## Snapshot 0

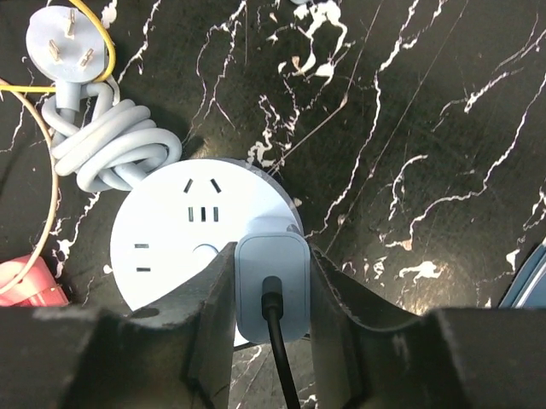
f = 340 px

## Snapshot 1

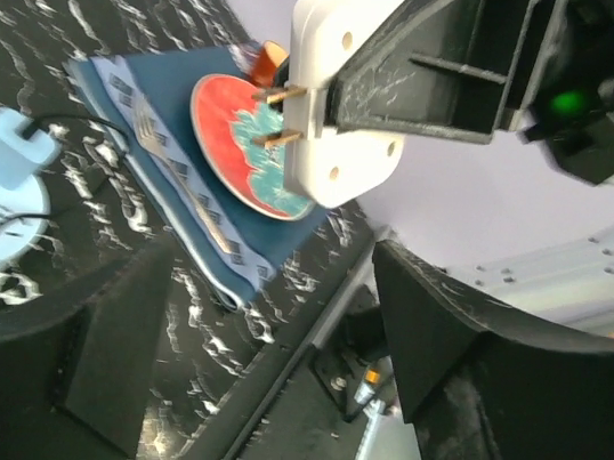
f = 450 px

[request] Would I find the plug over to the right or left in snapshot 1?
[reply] left
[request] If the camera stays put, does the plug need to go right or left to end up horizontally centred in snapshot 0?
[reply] right
